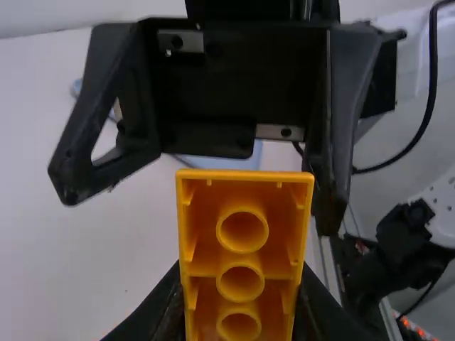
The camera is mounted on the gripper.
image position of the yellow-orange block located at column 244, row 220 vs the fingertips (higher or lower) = higher
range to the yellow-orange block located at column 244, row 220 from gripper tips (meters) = 0.026
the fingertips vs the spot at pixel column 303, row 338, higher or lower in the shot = higher
